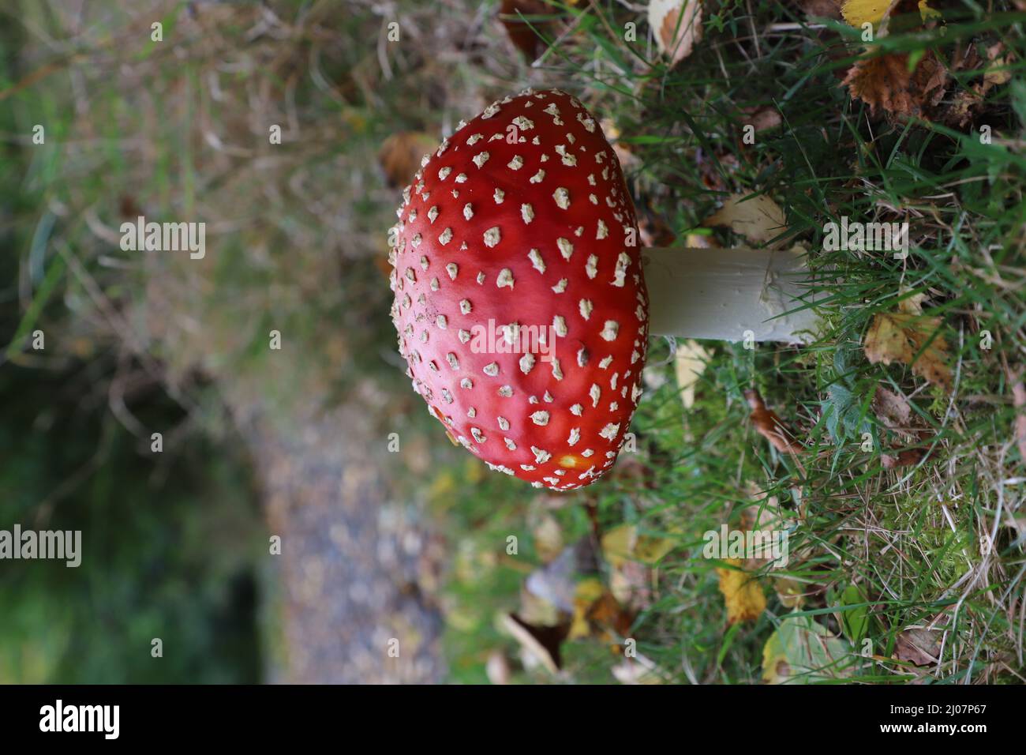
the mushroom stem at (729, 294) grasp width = 29 millimeters
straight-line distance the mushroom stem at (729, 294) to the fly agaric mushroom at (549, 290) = 69 millimeters
